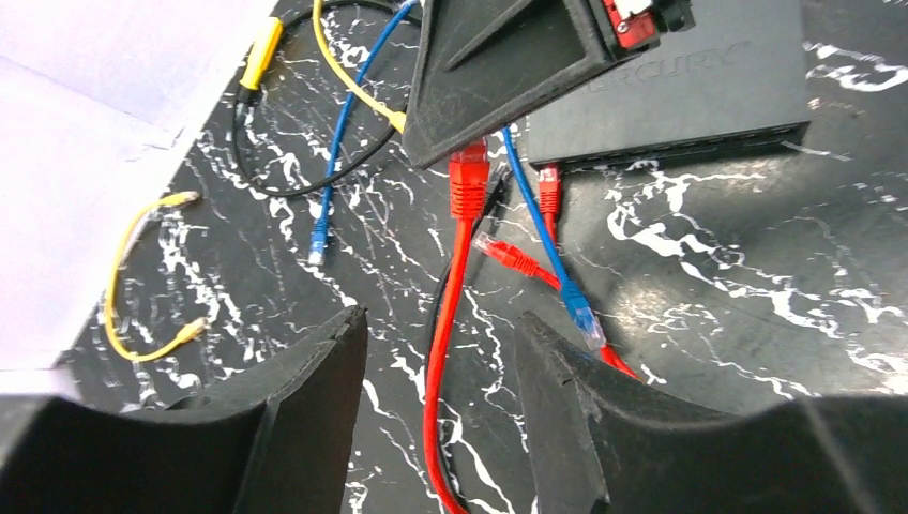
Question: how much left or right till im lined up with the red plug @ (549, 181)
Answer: Right: 7.4 centimetres

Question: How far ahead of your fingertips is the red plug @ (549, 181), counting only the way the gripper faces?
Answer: 16.4 centimetres

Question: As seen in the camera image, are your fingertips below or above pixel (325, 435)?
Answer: Above

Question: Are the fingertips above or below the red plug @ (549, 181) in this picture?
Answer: Below

